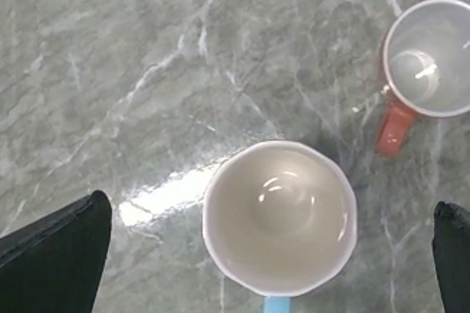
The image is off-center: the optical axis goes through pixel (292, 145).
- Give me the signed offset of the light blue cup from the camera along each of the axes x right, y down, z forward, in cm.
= -0.6, 4.8, 31.2
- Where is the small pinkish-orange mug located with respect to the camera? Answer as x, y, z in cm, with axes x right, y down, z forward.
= 10.0, -6.3, 38.1
